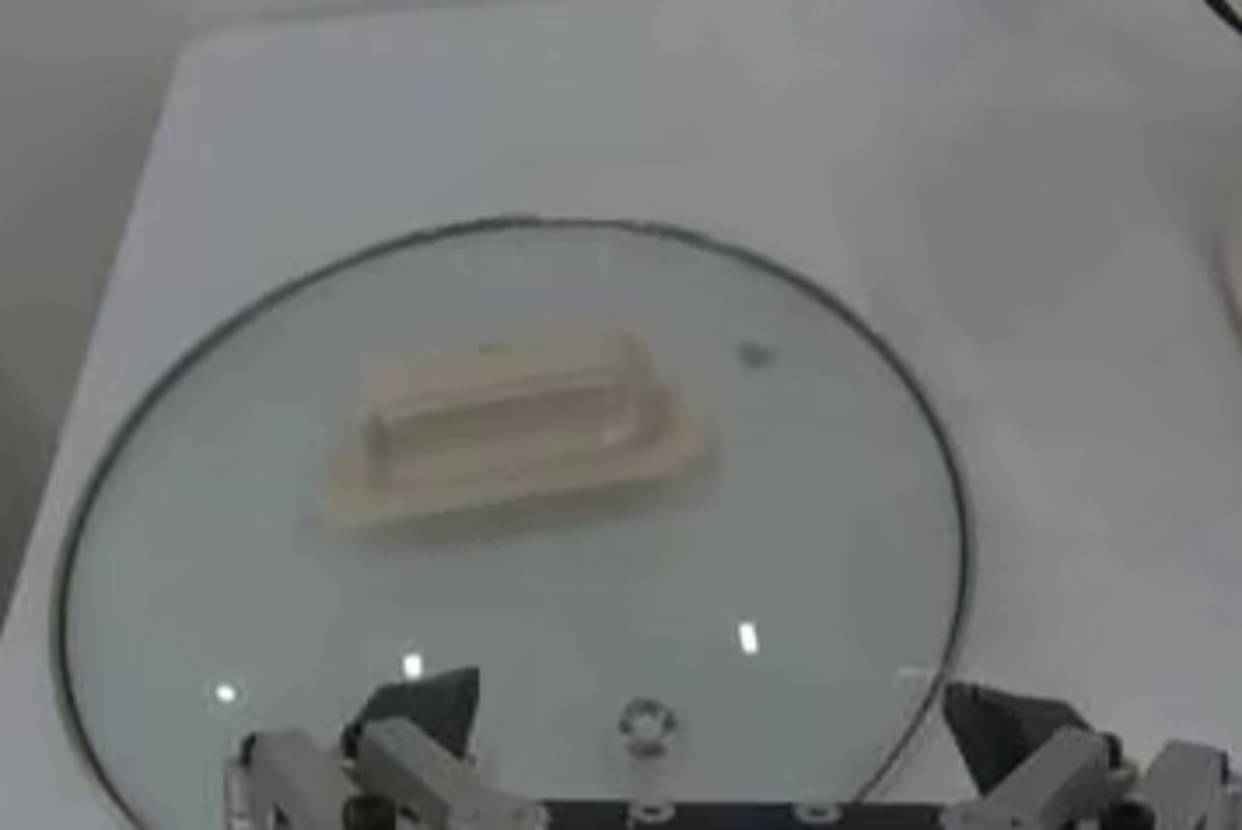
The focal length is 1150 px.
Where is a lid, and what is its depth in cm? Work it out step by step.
Location: (551, 453)
Endpoints: (61, 591), (955, 471)
Apparent size = √((955 - 61)² + (591 - 471)²) = 902 px
True size ≈ 27.5 cm
Distance = focal length × true size / apparent size = 1150 × 27.5 / 902 = 35.1 cm
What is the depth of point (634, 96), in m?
0.523
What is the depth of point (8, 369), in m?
0.707
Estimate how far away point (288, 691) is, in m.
0.316
